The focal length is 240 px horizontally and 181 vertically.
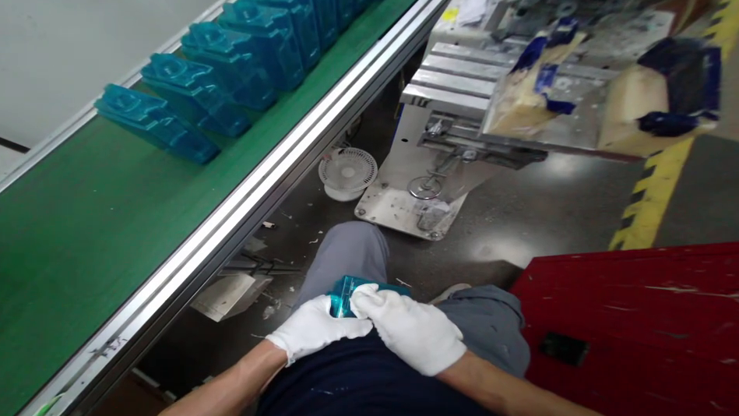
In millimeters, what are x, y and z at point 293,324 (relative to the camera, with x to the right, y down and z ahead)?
(-100, 203, 291)

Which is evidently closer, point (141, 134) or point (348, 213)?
point (141, 134)

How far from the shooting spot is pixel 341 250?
46.5 cm

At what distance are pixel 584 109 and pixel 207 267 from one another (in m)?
0.525

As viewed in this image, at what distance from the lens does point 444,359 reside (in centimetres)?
27.1

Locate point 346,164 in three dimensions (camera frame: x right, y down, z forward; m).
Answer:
(-0.108, -0.243, 1.061)

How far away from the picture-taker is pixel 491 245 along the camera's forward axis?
1212mm

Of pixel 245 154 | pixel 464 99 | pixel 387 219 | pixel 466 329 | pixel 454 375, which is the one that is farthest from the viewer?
pixel 387 219

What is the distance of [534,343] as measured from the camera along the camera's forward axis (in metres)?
0.695

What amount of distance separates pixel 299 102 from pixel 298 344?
48.0cm

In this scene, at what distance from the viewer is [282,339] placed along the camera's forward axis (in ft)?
0.883

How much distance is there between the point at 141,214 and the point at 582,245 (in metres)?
1.645

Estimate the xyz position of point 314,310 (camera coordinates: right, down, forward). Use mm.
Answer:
(-77, 190, 316)

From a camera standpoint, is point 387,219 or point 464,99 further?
point 387,219

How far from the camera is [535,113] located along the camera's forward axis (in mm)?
254

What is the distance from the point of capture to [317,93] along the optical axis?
42.5cm

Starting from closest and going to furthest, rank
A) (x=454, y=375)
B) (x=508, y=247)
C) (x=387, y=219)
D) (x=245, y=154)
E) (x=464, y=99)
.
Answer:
(x=454, y=375) < (x=464, y=99) < (x=245, y=154) < (x=387, y=219) < (x=508, y=247)

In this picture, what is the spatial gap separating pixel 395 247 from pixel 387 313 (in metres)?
0.845

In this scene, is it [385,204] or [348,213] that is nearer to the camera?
[385,204]

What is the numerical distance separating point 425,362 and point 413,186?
601mm

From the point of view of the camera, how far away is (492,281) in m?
1.175

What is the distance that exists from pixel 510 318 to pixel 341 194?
2.834 ft

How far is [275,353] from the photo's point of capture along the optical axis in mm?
254
